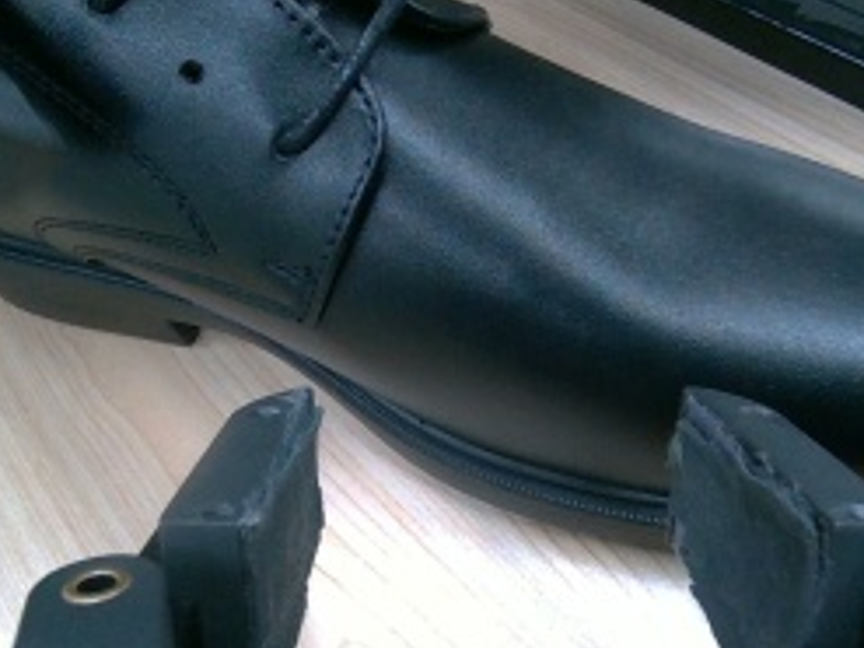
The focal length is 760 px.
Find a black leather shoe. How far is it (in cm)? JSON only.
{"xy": [295, 169], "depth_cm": 14.3}
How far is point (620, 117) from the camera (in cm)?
14.7
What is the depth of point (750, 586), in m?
0.082
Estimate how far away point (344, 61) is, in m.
0.131
